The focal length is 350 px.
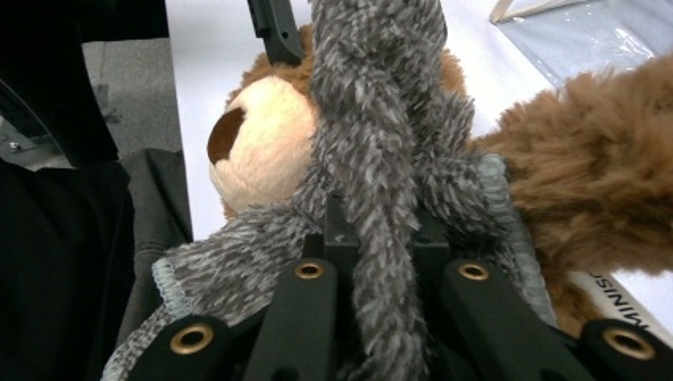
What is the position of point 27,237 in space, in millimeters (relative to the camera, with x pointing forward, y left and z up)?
(254, 229, -35)

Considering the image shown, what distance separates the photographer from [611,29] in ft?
1.05

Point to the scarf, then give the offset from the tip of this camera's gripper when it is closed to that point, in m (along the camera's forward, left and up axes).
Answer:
(373, 143), offset (-0.029, 0.000, 0.018)

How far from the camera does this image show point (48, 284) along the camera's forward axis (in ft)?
0.79

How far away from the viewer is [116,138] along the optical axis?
46.75 inches

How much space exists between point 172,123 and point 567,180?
132.0 cm

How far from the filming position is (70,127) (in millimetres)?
436

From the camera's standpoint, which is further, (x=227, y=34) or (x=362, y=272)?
(x=227, y=34)

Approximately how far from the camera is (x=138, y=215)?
0.33 metres

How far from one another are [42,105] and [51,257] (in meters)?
0.26

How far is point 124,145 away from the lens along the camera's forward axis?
3.832 ft

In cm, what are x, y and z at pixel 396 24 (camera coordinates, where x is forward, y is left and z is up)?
(8.6, -1.5, 4.1)

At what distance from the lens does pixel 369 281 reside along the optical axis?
7.4 cm

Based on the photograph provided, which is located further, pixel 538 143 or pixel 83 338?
pixel 83 338

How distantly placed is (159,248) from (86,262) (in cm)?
5.4

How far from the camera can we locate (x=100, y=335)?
0.25 metres

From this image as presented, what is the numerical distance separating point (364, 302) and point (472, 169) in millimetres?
46

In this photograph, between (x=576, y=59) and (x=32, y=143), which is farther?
(x=32, y=143)
